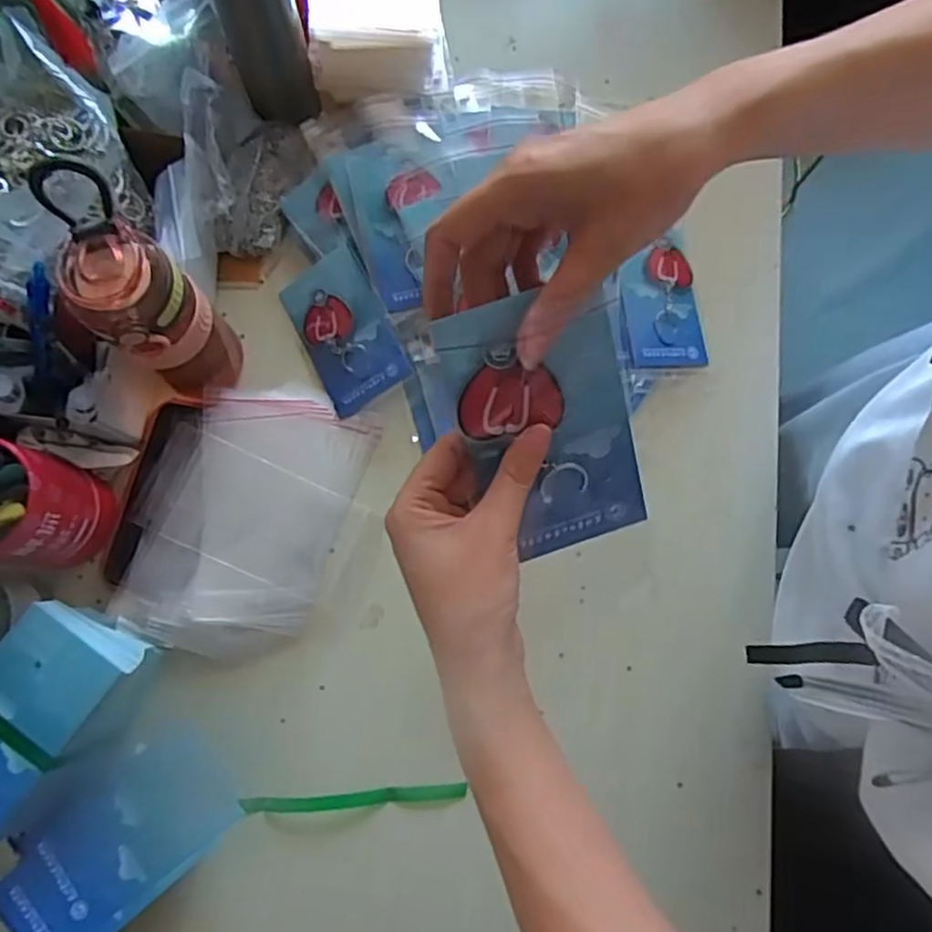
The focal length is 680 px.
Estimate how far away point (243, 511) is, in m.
0.560
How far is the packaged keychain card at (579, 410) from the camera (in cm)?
32.8
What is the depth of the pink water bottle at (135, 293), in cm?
50.0
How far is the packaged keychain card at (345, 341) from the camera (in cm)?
60.3
